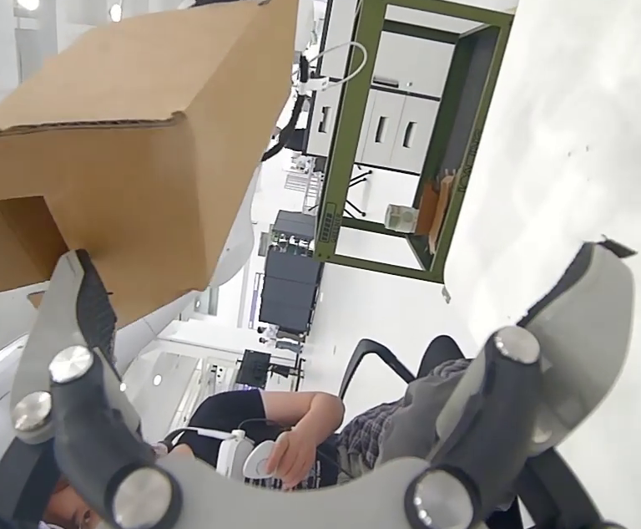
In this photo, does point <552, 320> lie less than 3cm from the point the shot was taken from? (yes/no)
no
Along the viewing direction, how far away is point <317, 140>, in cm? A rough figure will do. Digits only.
156
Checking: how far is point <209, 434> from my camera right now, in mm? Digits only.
832
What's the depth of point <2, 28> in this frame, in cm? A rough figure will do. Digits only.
328
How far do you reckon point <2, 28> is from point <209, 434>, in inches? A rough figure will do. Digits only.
177
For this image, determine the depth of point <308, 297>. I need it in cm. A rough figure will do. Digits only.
450
